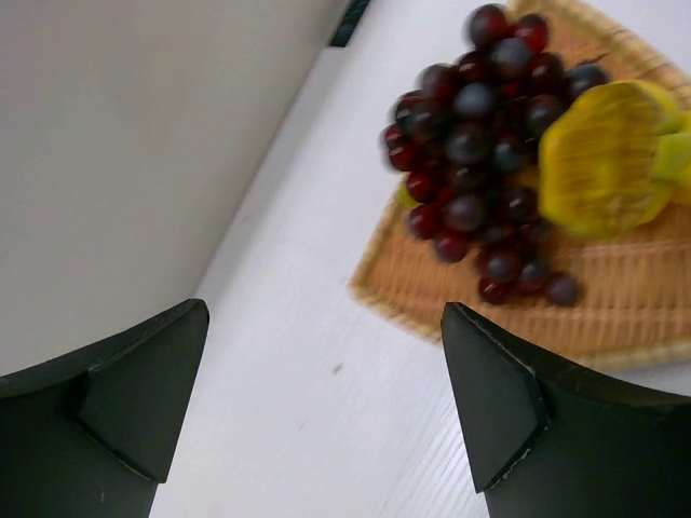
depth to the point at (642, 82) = 9 inches
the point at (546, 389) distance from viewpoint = 3 inches
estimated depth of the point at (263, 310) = 16 inches
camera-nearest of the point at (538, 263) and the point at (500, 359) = the point at (500, 359)
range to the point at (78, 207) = 15 inches
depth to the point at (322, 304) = 14 inches
